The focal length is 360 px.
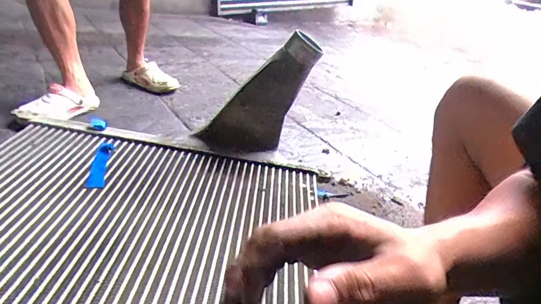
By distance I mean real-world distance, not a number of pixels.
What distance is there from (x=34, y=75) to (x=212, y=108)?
2.778ft

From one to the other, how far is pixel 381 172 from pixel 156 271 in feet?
2.750

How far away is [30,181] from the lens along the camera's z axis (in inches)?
29.23

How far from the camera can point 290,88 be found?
2.990 feet

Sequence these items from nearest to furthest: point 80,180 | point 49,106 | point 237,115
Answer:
1. point 80,180
2. point 237,115
3. point 49,106

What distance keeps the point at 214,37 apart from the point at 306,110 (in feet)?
4.249

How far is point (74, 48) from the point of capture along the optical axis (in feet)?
3.804

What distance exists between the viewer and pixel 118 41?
2.076 m

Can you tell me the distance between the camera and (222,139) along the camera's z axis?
3.181ft

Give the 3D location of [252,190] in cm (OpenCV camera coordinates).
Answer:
(-4.4, 9.2, 86.0)

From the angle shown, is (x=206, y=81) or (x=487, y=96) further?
(x=206, y=81)

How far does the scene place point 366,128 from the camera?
1.562 metres

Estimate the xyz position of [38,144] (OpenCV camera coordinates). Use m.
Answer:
(-0.547, -0.017, 0.855)

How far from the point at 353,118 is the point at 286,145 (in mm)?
501

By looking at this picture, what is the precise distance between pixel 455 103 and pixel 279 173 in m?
0.500

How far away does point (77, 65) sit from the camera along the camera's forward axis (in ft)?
3.837

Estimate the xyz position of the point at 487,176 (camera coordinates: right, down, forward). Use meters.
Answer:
(0.322, 0.036, 0.540)

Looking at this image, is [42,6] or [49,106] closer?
[42,6]

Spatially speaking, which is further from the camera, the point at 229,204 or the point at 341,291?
the point at 229,204

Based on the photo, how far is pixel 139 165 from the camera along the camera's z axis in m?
0.857

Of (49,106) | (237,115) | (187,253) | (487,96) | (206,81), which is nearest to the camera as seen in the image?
(487,96)

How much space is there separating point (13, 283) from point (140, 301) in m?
0.186

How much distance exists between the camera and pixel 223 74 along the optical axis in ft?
6.311
